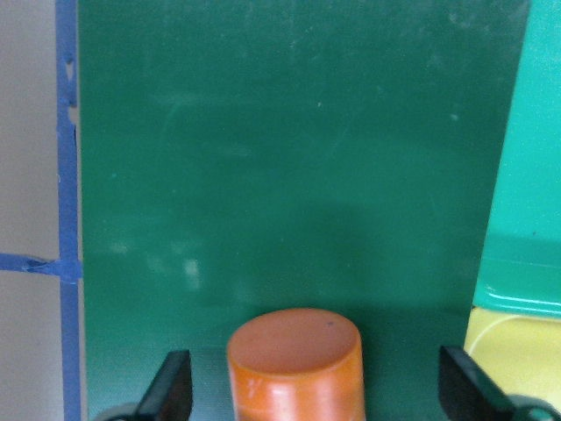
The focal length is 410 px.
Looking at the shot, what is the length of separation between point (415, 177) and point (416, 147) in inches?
0.42

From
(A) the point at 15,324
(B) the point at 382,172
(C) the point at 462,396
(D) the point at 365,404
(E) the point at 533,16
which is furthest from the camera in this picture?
(A) the point at 15,324

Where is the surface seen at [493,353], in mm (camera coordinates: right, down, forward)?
(124, 87, 240)

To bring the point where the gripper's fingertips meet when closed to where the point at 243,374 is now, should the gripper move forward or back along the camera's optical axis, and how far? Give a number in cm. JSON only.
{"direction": "back", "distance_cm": 2.8}

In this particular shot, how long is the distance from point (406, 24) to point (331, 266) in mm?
89

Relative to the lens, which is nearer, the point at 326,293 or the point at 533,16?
the point at 326,293

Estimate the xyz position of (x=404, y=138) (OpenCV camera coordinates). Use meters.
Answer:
(0.042, -0.025, 0.144)

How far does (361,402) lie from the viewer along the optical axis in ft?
0.467

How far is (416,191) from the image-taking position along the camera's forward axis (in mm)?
149

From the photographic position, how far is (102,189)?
145 mm

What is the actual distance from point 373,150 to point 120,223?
0.096 meters

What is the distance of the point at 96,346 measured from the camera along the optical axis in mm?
158

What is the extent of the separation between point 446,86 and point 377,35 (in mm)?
30

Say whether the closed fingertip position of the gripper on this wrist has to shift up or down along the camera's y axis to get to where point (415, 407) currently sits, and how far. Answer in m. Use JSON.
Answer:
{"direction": "down", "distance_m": 0.023}

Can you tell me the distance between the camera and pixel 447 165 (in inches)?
5.78

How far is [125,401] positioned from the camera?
0.164 m

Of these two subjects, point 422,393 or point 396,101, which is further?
point 422,393

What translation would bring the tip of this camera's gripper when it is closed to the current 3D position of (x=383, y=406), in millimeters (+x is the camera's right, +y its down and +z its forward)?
(30, 22, 8)

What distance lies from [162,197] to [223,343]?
0.062m

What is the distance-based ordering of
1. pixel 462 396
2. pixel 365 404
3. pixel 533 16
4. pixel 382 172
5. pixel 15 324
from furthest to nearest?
pixel 15 324
pixel 533 16
pixel 365 404
pixel 382 172
pixel 462 396

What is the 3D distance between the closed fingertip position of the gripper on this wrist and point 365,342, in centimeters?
2.2

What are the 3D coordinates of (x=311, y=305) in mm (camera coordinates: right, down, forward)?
(10, 38, 158)

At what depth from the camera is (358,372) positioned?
138mm

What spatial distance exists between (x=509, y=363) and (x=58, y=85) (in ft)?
0.969

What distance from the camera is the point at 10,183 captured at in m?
0.214

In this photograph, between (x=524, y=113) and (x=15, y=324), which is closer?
(x=524, y=113)

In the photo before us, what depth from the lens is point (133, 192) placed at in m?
0.146
